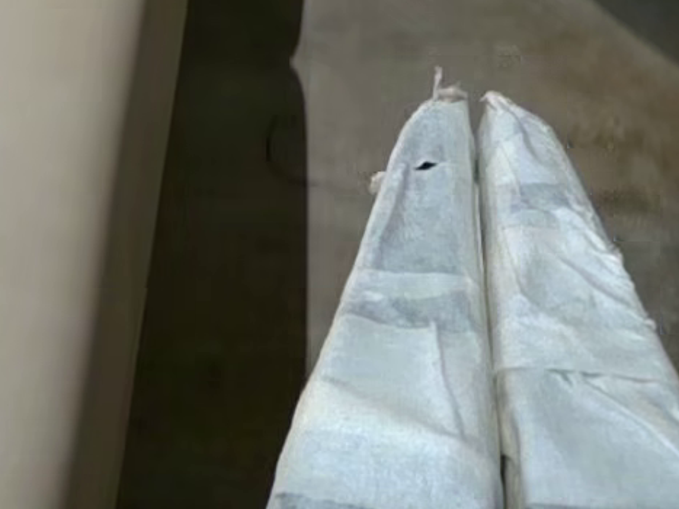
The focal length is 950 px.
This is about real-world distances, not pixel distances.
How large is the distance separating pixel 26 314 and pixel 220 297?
1.660 feet

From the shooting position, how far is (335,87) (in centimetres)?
101.5

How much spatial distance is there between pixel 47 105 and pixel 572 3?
0.88 meters

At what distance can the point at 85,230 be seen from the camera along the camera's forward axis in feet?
1.23

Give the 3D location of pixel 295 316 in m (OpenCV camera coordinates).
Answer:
(-0.038, 0.055, 0.853)

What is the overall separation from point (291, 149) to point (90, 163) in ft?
1.90

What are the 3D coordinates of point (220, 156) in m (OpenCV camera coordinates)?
(-0.118, -0.098, 0.944)

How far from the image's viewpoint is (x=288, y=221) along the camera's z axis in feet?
2.98

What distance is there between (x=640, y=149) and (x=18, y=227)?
0.80m

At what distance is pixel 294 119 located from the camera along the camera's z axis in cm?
98.2

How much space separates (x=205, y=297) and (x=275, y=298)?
0.203 ft

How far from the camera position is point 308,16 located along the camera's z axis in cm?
107.5

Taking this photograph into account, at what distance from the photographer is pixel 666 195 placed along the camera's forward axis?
0.98 meters

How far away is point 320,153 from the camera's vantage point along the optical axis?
960mm

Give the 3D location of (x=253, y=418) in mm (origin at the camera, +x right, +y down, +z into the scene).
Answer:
(-69, 134, 794)

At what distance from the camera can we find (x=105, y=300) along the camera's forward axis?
376 millimetres

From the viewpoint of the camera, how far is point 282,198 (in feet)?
3.03
